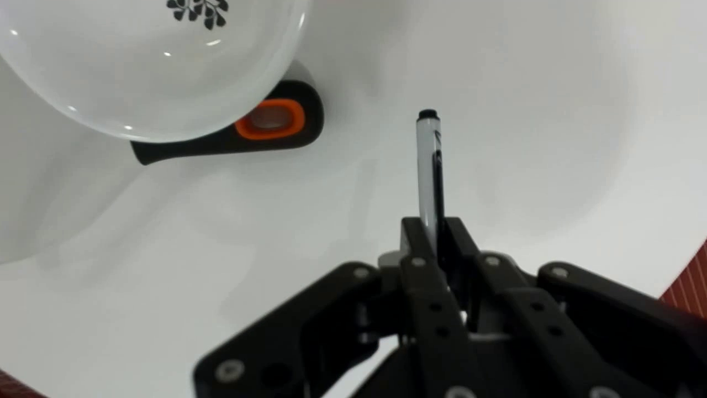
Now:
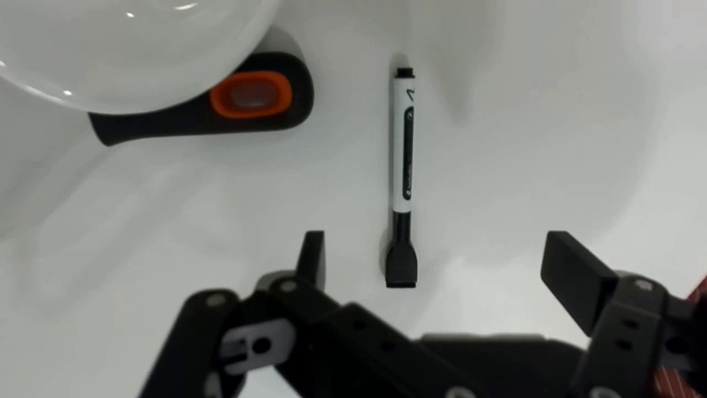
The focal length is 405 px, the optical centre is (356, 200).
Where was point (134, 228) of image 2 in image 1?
[166, 235]
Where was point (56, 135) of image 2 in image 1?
[98, 155]
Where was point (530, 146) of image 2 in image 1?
[514, 157]
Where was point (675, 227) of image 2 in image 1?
[646, 226]
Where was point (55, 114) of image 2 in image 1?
[98, 137]
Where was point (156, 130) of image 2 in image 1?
[188, 151]
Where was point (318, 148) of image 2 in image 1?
[328, 163]
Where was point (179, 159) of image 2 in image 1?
[205, 174]
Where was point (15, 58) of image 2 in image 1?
[78, 99]
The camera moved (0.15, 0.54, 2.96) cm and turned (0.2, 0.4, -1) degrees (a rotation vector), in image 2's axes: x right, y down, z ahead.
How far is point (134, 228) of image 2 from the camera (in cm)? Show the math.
In image 1: (166, 235)
Lens distortion: small
With the camera's turn undone = (166, 235) rotated by (-0.2, -0.4, 1) degrees = (162, 233)
Shift in x = 162 - 134 = 28 px
Pixels from centre = 162 - 356 = -194 px
Depth = (focal length * move right - pixels from centre * move ahead) / shift = (405 * 0.15 - (-194) * 2.96) / 28 = (60.75 - (-574.24)) / 28 = 634.99 / 28 = 22.7 cm
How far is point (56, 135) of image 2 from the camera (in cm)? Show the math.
In image 1: (98, 155)
Lens distortion: small
With the camera's turn undone = (98, 155) rotated by (-0.2, -0.4, 1) degrees = (95, 152)
Shift in x = 95 - 56 = 39 px
Pixels from centre = 95 - 356 = -261 px
Depth = (focal length * move right - pixels from centre * move ahead) / shift = (405 * 0.15 - (-261) * 2.96) / 39 = (60.75 - (-772.56)) / 39 = 833.31 / 39 = 21.4 cm
